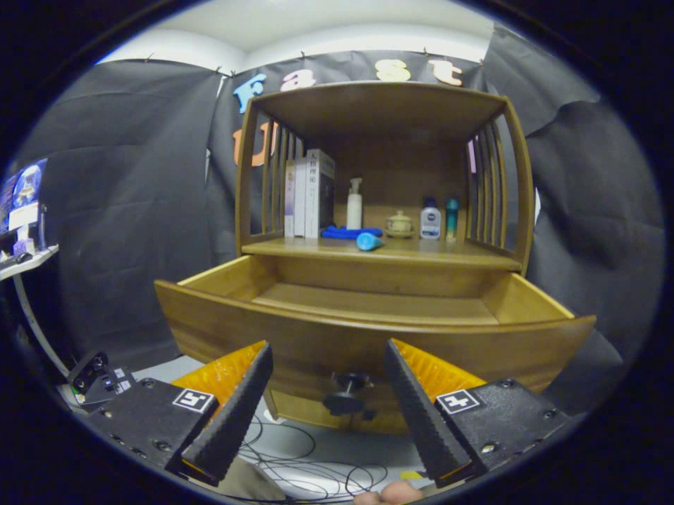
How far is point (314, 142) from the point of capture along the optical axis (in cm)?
68.1

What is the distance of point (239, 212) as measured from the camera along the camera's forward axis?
1.351 feet

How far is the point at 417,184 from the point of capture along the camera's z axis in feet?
2.069

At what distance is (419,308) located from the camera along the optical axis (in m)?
0.402

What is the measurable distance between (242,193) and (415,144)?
0.538 metres

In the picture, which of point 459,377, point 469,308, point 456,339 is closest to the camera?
point 459,377

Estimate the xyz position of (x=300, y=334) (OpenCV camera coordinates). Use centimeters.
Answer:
(-2.9, 7.5, 16.8)

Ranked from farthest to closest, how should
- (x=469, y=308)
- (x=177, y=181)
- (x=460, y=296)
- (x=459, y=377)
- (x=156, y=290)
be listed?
(x=177, y=181) > (x=460, y=296) > (x=469, y=308) > (x=156, y=290) > (x=459, y=377)

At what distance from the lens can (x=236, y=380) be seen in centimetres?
8.7

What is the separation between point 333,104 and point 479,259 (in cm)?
49.3

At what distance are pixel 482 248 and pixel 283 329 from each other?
1.645ft

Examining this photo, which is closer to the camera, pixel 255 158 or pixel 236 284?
pixel 236 284

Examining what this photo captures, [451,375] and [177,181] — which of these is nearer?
[451,375]

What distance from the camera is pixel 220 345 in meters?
0.204

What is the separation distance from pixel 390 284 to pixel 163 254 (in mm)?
1066

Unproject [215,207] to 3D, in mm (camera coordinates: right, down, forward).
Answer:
(-662, -288, 1090)

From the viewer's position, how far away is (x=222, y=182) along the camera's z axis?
1083 mm

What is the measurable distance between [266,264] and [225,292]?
0.147 metres

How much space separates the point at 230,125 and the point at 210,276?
3.968 feet

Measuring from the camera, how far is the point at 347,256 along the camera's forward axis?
0.375 metres

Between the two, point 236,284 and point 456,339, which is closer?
point 456,339

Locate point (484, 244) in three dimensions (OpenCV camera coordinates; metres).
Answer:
(0.357, -0.024, 0.461)

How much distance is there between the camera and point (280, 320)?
16.9cm
